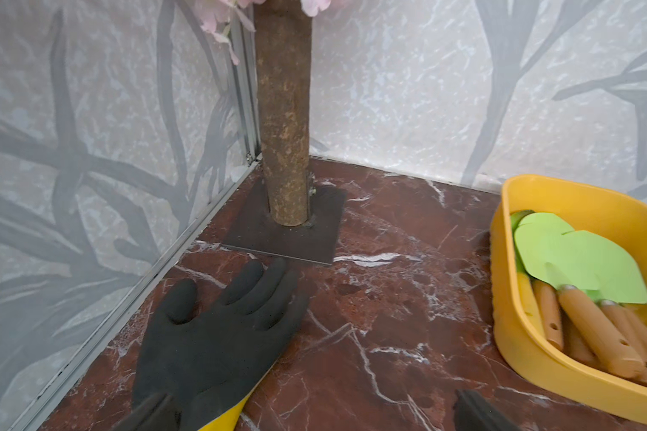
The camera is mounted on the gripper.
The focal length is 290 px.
1. Tell me whether the rounded yellow tub at column 569, row 198 sits left of the fingers.
No.
2. Depth estimate for the rounded yellow tub at column 569, row 198, please. Give it in inches.
14.1in.
